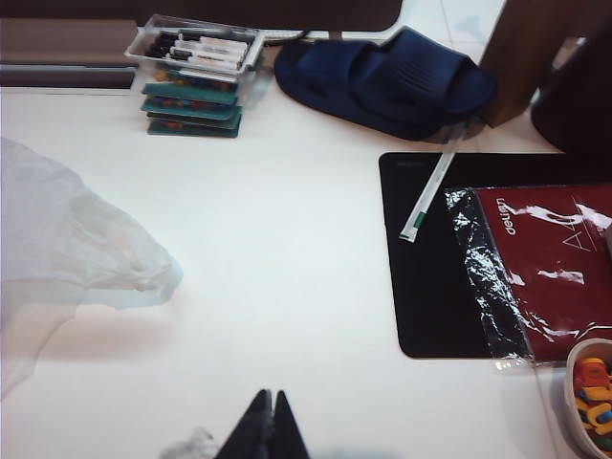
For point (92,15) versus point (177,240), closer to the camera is point (177,240).
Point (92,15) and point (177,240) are 44.0 centimeters apart.
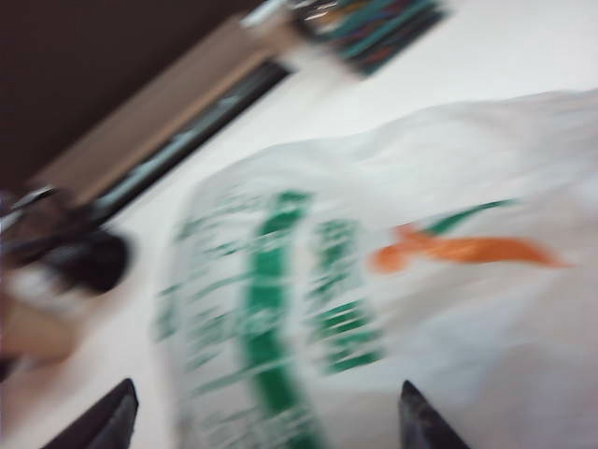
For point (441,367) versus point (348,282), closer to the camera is point (441,367).
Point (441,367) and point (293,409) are 6.5 centimeters apart.
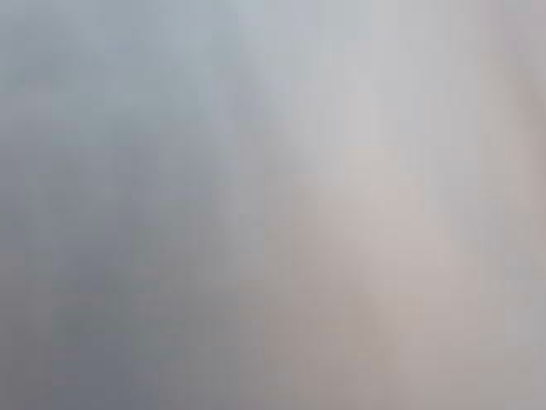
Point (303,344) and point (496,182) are 5.0 centimeters apart.
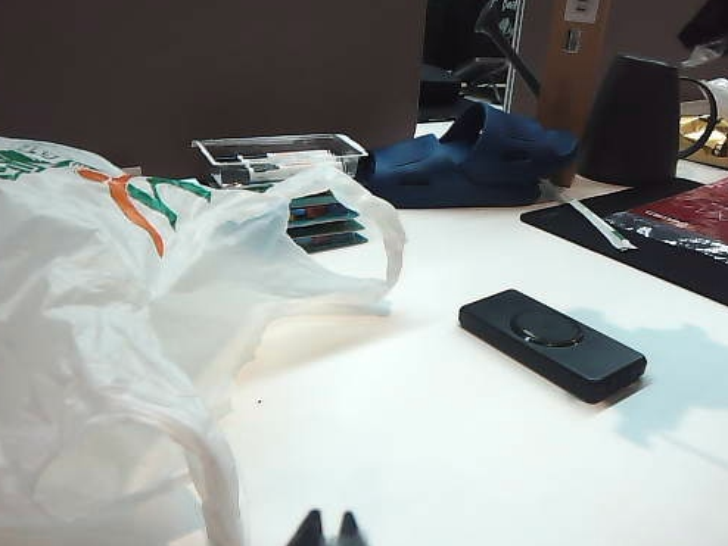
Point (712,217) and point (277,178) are 53.8 centimeters apart.
